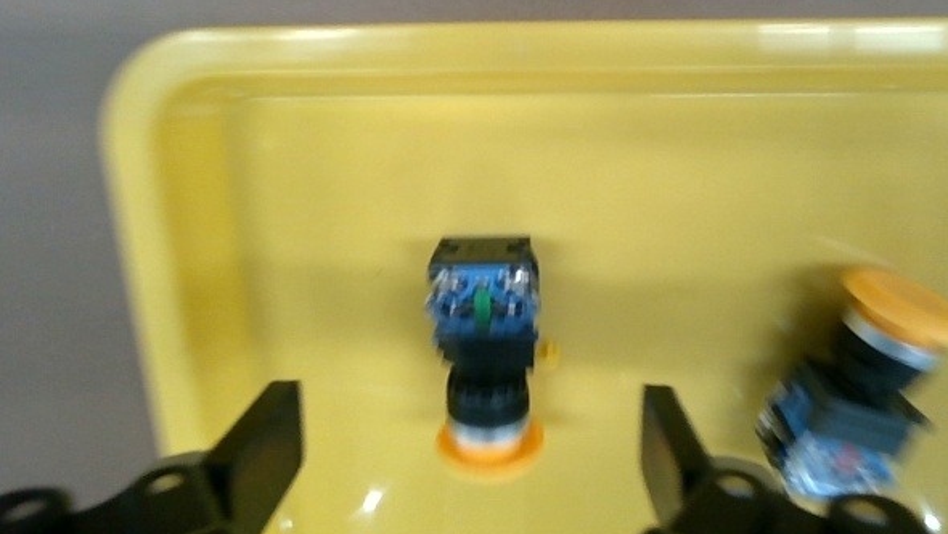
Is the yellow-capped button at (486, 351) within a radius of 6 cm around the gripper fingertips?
Yes
